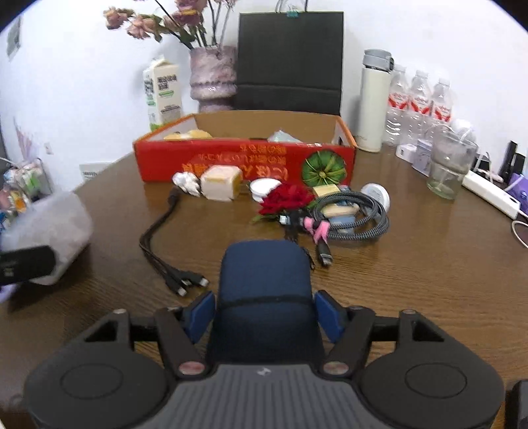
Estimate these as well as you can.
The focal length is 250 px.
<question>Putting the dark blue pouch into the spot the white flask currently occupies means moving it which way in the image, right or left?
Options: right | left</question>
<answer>right</answer>
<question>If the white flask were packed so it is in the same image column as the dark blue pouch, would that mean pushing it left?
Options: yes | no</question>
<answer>yes</answer>
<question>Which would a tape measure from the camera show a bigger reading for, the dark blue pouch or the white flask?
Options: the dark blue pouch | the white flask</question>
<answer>the white flask</answer>
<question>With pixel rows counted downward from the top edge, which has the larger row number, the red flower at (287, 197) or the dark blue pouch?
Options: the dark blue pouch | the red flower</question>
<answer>the dark blue pouch</answer>
